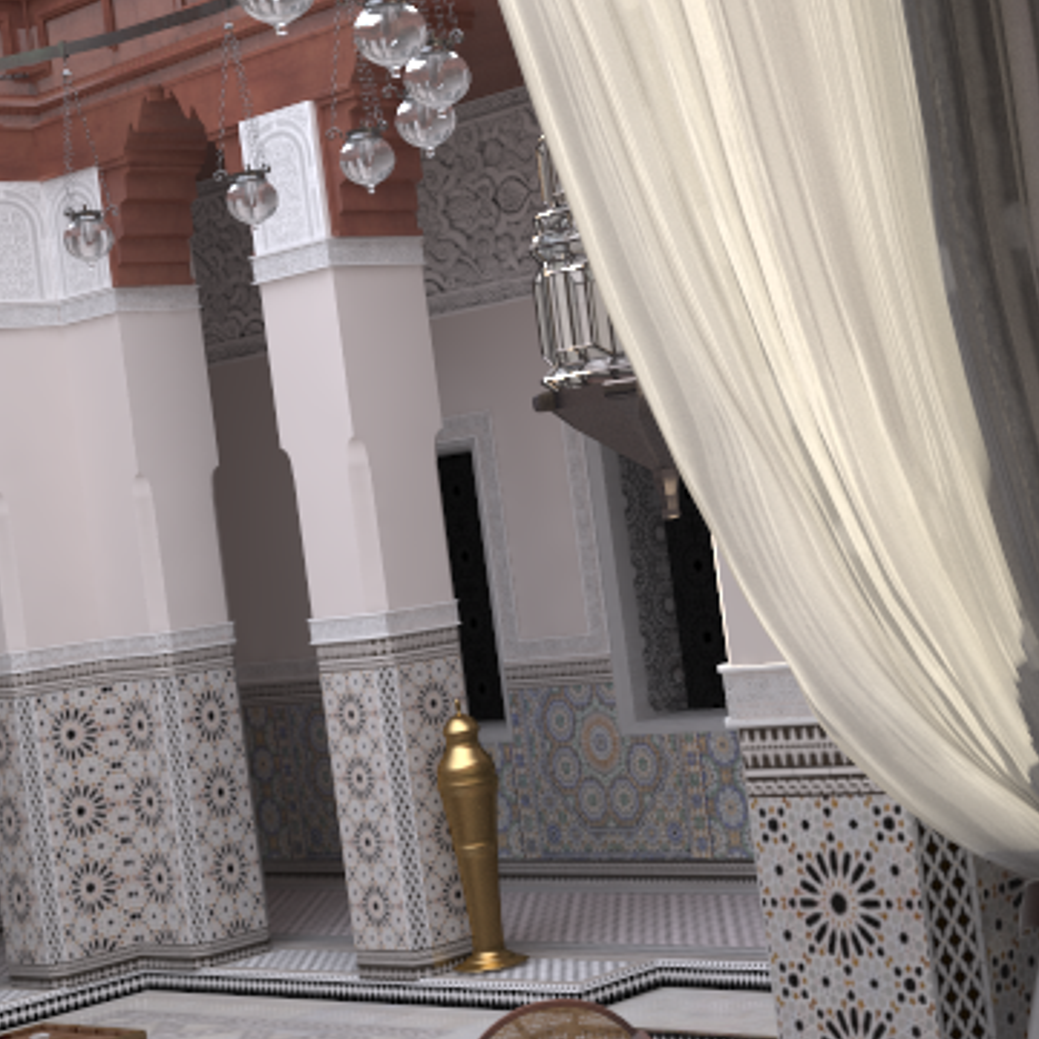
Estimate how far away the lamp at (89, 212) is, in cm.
414.3
